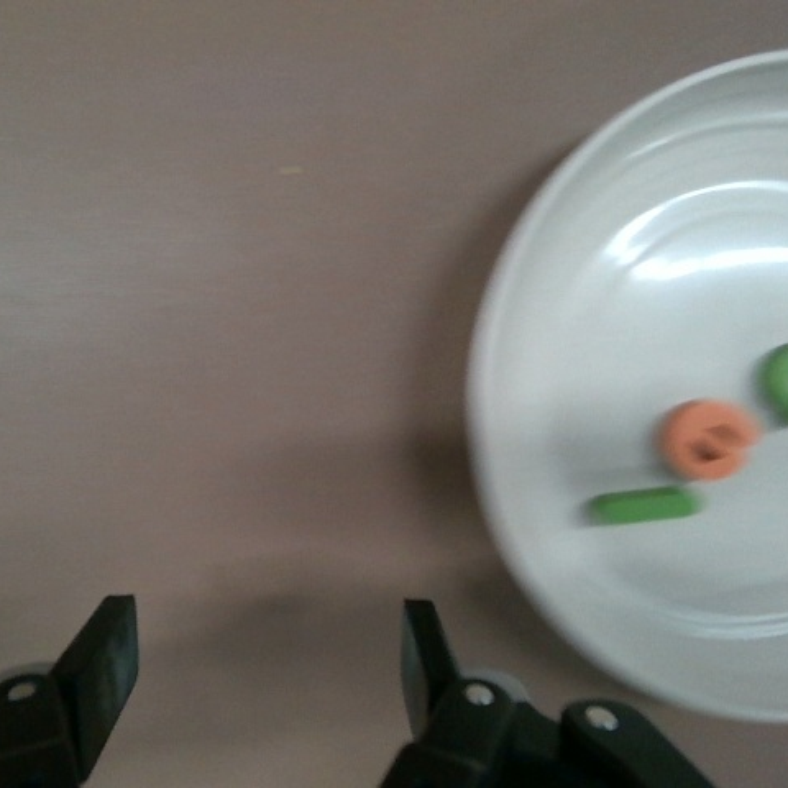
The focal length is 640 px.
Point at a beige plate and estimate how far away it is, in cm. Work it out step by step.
Location: (639, 296)
Edge pixels: (650, 96), (650, 691)
Apparent size = 691 - 96 = 595 px
True size ≈ 17.8 cm
Depth = focal length * true size / apparent size = 640 * 17.8 / 595 = 19.1 cm
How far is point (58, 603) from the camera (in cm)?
21.3
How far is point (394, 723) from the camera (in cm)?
21.6
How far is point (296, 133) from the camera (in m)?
0.206
